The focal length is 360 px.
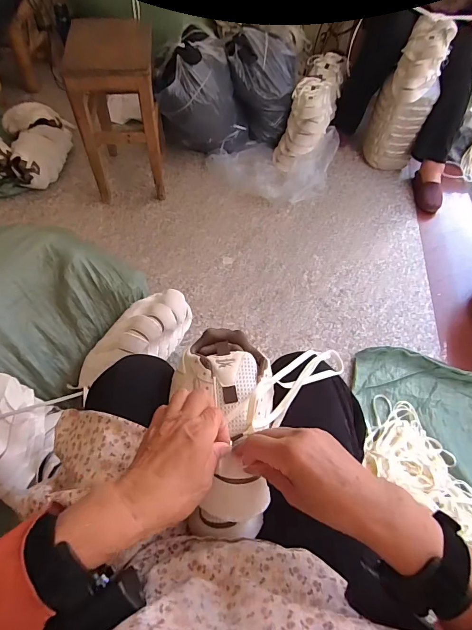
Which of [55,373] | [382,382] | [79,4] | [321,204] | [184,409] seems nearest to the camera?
[184,409]

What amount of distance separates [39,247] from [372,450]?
872 millimetres

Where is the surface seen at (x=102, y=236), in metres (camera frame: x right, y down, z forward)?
(-0.420, -0.246, 1.140)

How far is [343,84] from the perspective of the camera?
4.687ft

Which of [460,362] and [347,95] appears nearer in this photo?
[460,362]

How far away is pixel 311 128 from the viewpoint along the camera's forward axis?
132.3cm

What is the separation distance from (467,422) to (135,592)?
2.910 feet

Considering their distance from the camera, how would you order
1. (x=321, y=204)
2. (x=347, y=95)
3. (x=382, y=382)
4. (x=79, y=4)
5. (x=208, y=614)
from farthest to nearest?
(x=79, y=4) → (x=347, y=95) → (x=321, y=204) → (x=382, y=382) → (x=208, y=614)

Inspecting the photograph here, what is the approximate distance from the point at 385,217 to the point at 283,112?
55.5cm

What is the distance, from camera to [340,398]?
0.475 meters

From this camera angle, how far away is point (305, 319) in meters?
1.028

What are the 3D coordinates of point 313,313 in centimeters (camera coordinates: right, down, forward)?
(22.4, -0.3, 104.3)

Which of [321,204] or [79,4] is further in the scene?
[79,4]

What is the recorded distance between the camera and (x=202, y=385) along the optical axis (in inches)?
16.25

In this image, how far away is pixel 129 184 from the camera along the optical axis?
131.5 centimetres

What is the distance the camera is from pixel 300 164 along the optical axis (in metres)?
1.253

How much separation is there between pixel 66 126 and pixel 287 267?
38.38 inches

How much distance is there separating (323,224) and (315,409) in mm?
946

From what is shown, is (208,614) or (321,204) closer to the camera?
(208,614)

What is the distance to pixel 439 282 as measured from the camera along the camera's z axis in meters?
1.212

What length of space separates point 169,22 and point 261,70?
20.91 inches

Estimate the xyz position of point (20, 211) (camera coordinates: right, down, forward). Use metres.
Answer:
(-0.706, -0.338, 1.186)

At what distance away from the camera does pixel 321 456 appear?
1.014 feet
